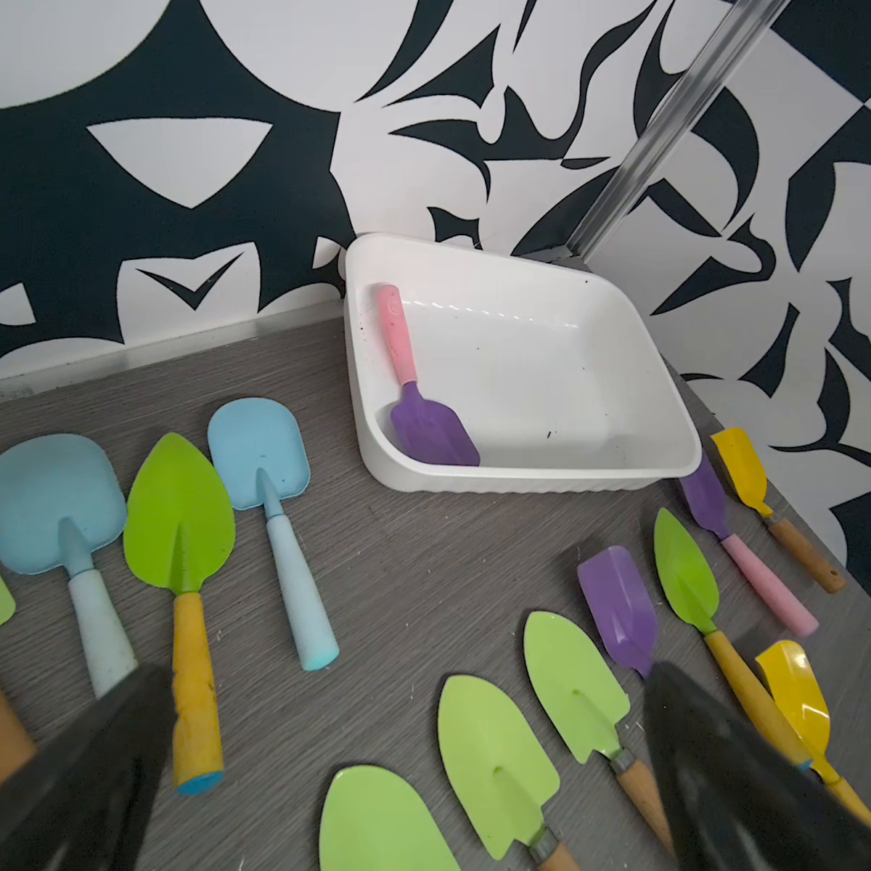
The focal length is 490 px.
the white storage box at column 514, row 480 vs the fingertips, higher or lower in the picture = higher
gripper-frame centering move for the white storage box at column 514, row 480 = 95mm right; 131mm down
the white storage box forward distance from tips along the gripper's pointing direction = 269mm
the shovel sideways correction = 30mm right
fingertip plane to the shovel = 322mm
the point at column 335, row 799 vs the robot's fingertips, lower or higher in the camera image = lower
